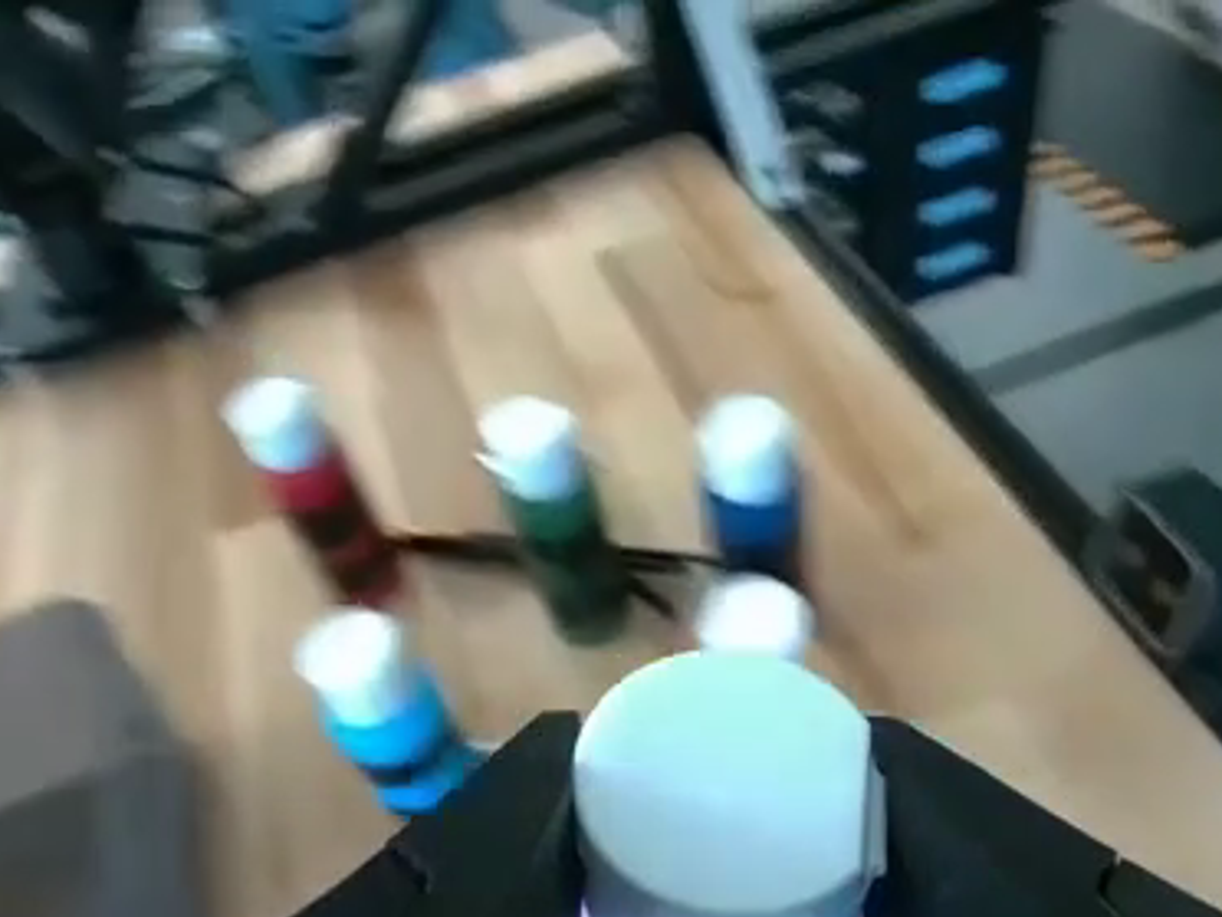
- What's the grasp width for the white cap @ (747, 428)?
- 1.1 inches
- Would the red-labelled bottle @ (274, 409) go between two walls 0.5 inches apart? (yes/no)
- No
- How far off is the red-labelled bottle @ (274, 409) from whoever took this picture?
- 14.7 inches
